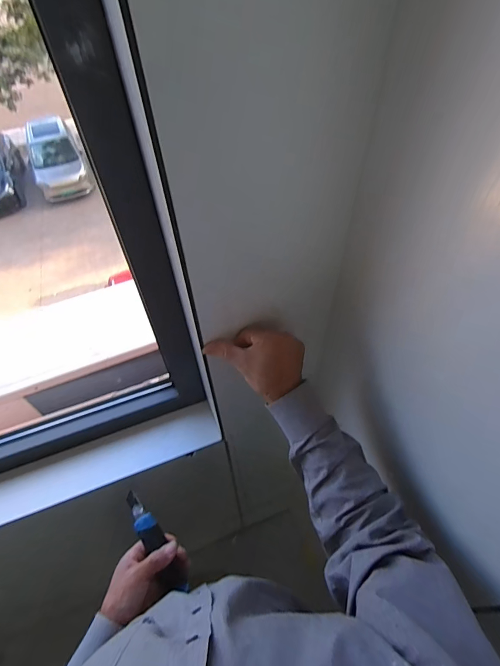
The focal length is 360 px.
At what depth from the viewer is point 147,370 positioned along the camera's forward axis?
933 mm

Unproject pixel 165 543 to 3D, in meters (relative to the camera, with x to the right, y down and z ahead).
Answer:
(-0.117, 0.292, 0.498)

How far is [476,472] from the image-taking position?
0.52 m

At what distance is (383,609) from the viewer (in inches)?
12.52

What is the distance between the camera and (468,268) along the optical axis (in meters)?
0.57

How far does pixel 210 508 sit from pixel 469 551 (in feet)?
2.78

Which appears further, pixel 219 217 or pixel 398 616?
pixel 219 217

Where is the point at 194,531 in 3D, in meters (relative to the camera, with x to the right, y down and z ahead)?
(-0.176, 0.630, 1.142)

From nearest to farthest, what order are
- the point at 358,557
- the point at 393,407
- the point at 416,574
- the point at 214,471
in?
1. the point at 416,574
2. the point at 358,557
3. the point at 393,407
4. the point at 214,471

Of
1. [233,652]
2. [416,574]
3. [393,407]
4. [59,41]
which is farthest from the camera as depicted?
[393,407]

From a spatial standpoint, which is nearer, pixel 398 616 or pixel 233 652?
pixel 233 652

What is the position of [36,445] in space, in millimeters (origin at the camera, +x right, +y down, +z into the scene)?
(-403, 213, 679)

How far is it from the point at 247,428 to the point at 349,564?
2.410 ft

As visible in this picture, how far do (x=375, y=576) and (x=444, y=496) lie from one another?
246 mm

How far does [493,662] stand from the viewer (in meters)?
0.27

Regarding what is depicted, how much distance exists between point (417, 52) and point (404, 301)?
0.39 meters

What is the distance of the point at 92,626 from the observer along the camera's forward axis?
1.396ft

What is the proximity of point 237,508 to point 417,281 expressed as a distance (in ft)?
3.17

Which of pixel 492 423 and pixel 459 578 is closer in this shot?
pixel 459 578

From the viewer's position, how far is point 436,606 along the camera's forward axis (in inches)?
12.68

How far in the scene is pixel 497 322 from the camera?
1.740 feet

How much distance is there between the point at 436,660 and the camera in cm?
25.6

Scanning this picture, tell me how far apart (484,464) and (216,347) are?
16.27 inches
